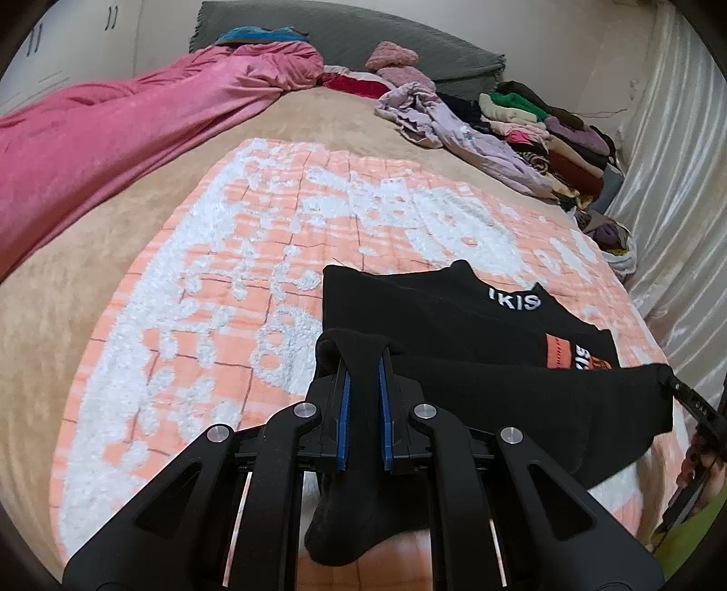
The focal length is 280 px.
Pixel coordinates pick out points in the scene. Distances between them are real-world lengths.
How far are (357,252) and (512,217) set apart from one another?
41.7cm

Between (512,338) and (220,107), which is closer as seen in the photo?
(512,338)

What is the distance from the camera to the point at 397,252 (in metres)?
0.322

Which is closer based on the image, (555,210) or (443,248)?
(443,248)

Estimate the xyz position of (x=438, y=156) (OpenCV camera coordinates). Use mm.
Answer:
(208, -369, 693)

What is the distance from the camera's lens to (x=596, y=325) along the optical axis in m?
0.339

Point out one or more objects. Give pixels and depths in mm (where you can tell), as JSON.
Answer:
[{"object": "orange-and-white blanket", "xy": [227, 282], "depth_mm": 230}, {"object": "pink quilt", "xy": [114, 132]}, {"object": "small black shirt", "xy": [436, 314], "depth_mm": 225}]

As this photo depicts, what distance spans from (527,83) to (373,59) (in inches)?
47.89

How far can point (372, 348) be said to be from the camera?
0.408 ft

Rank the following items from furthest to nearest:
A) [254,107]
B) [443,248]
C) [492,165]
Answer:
[492,165]
[254,107]
[443,248]

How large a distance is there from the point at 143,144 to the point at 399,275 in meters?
0.469

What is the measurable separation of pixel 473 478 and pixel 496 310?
252 mm

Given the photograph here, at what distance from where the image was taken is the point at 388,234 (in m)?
0.343

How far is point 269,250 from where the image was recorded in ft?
0.898

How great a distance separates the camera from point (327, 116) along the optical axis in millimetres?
735

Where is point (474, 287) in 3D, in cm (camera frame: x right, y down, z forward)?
(11.9, -0.2, 28.5)

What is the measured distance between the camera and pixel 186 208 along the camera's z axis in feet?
0.944

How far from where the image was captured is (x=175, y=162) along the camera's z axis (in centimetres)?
38.3
